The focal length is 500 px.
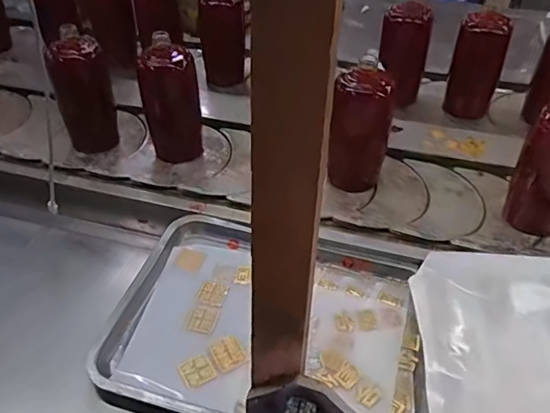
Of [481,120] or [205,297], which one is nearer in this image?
[205,297]

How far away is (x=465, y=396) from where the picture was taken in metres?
0.500

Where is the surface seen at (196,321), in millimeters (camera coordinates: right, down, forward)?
(-90, 131, 576)

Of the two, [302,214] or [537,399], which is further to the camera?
[537,399]

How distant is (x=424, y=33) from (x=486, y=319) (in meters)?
0.516

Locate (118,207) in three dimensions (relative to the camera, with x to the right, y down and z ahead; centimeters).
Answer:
(-22.3, 0.1, 71.3)

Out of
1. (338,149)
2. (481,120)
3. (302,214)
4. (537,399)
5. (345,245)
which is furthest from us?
(481,120)

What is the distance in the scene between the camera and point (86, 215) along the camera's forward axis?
0.700 meters

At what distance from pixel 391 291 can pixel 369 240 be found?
7.9 centimetres

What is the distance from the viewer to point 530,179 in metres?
0.651

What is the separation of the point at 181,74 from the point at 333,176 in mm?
268

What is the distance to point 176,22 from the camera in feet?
3.356

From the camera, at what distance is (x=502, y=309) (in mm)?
574

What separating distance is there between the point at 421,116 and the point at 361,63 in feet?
1.016

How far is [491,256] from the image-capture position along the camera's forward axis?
62.0 cm

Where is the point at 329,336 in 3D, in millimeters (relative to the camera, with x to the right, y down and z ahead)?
(60, 145, 564)

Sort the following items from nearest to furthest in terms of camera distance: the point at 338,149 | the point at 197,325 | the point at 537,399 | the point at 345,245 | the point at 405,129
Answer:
the point at 537,399 → the point at 197,325 → the point at 345,245 → the point at 338,149 → the point at 405,129

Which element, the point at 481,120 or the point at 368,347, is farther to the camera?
the point at 481,120

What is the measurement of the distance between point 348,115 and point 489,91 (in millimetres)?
359

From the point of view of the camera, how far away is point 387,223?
686mm

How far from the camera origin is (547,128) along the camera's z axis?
606 millimetres

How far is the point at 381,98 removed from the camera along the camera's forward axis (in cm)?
66.8

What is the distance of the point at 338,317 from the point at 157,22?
0.708 m
